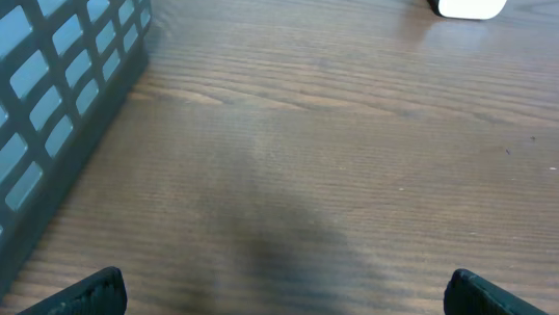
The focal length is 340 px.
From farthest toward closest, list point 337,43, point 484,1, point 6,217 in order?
point 484,1
point 337,43
point 6,217

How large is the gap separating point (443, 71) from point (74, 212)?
36.5cm

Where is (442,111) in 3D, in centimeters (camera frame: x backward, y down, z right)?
(-31.9, -4.3, 15.4)

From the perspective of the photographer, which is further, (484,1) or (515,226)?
(484,1)

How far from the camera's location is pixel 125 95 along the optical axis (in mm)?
290

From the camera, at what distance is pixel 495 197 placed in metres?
0.260

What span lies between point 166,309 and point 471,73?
0.368 meters

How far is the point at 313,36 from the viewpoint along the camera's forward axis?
382 millimetres

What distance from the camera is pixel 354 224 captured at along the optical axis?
235 millimetres

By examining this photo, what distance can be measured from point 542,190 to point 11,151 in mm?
358

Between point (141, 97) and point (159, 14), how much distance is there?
142mm

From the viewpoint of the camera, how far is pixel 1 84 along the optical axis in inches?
5.73

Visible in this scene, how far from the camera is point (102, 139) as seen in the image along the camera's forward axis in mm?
264

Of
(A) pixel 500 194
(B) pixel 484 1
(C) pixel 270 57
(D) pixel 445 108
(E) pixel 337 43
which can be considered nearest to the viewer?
(A) pixel 500 194

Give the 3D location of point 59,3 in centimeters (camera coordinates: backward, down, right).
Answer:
(-17.5, -7.9, -11.3)

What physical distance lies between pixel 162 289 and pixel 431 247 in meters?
0.177

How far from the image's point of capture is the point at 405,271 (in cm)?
21.6

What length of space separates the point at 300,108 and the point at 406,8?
0.251 meters

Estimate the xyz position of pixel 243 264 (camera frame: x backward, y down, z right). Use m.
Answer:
(-0.211, 0.067, -0.023)

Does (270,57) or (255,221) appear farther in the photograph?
(270,57)

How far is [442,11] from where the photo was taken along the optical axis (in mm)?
433

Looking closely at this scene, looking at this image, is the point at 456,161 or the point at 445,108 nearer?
the point at 456,161

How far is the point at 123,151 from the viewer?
0.259m
